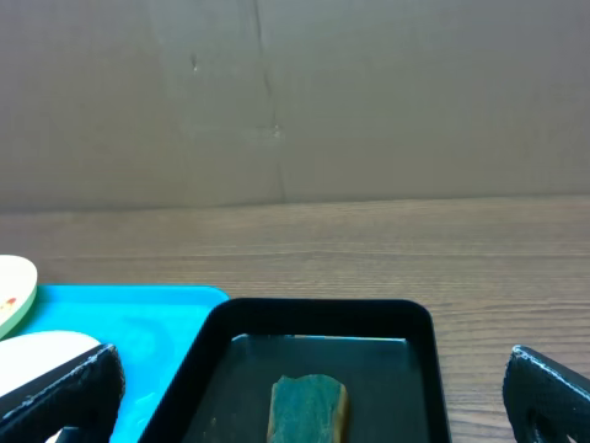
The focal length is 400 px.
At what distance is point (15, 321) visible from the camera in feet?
1.34

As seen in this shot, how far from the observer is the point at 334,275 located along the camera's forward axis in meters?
0.46

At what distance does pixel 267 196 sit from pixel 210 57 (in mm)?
224

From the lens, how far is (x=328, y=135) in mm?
594

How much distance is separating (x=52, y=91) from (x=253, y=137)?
330 millimetres

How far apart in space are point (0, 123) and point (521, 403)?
0.83 m

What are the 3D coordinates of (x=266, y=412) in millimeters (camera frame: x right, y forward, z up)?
(-21, 296, -142)

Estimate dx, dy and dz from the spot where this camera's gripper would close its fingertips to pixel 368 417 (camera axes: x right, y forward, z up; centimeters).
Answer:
(4.8, 18.6, -10.5)

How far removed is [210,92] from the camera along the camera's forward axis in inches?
23.40

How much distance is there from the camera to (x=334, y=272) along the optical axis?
1.509 feet

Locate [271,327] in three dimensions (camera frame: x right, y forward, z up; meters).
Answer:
(-0.022, 0.367, -0.097)

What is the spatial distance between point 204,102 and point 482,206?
43.8cm

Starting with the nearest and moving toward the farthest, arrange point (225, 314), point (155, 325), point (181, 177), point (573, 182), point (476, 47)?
point (225, 314) → point (155, 325) → point (476, 47) → point (573, 182) → point (181, 177)

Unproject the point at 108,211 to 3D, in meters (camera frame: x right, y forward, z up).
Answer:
(-0.330, 0.721, 0.019)

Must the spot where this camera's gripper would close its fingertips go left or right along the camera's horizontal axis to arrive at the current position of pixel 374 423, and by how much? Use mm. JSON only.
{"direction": "right", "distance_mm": 52}

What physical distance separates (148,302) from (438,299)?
0.31 meters

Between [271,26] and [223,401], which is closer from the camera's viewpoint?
[223,401]

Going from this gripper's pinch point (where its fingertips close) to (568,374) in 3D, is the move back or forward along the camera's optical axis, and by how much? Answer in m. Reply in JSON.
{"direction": "back", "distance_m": 0.021}

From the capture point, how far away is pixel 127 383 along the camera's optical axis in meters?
0.34

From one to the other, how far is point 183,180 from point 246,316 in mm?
371

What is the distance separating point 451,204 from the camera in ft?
1.92

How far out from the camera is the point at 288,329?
0.36 meters

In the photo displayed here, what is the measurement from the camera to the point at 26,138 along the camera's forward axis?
0.69 metres

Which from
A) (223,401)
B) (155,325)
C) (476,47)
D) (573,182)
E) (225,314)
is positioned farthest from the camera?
(573,182)

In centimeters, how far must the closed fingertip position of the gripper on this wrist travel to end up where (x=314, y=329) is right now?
27.2

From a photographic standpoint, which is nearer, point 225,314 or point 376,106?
point 225,314

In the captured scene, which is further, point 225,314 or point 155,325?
point 155,325
